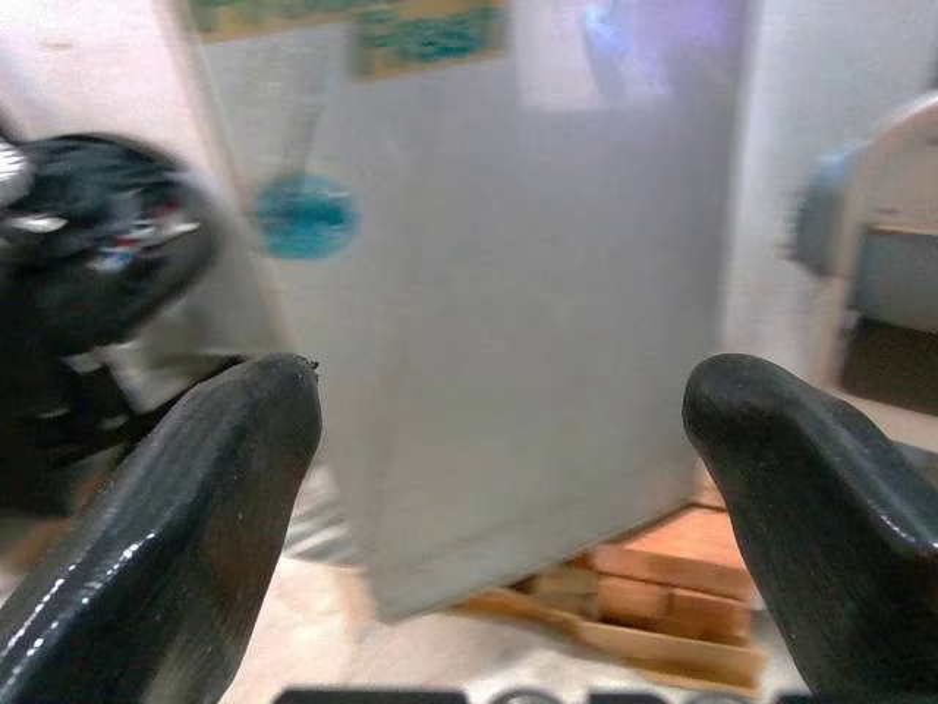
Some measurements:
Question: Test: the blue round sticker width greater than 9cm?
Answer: No

